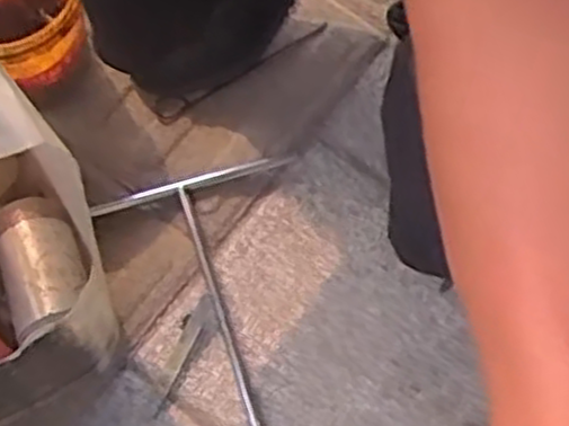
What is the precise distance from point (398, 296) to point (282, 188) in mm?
129

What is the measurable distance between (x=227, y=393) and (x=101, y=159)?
22.0 centimetres

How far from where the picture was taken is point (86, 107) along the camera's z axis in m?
0.758

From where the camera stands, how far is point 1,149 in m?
0.438

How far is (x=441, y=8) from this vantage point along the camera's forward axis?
0.338 metres

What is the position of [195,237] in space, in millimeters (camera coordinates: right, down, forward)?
(-72, 19, 711)

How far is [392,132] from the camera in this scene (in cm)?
68.1

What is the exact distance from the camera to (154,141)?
0.738 meters

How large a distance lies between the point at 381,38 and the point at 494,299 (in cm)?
50.5

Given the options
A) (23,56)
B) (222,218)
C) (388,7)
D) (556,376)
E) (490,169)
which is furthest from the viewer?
(388,7)

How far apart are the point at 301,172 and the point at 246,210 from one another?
5.8 cm

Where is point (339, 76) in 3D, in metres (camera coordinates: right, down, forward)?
(0.045, -0.116, 0.778)

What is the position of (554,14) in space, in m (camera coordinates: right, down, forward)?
(0.091, -0.067, 0.322)

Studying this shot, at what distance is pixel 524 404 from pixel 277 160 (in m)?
0.470

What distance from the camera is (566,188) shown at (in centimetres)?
31.0

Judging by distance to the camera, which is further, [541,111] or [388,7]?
[388,7]

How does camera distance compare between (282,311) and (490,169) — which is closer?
(490,169)

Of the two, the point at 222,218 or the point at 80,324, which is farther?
the point at 222,218

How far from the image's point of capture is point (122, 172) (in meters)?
0.722

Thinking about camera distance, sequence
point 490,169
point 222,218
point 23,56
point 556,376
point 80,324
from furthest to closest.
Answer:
point 222,218, point 23,56, point 80,324, point 490,169, point 556,376

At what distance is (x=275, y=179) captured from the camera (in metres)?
0.744

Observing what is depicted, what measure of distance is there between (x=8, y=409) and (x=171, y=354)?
0.136 metres

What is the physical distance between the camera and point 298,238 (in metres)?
0.726
